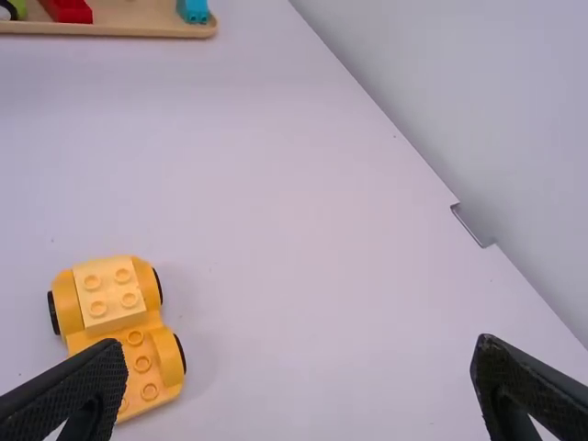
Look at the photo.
[request] Benchmarked against the yellow car, is the red block seen at <83, 13> farther or closer from the viewer's standpoint?
[reply] Farther
[request] Looking at the picture, is the red block seen at <83, 13> to the right or to the left of the fingertips?
[reply] Left
[request] From the yellow car, is the gripper toward the left or right edge of the image?
[reply] Right
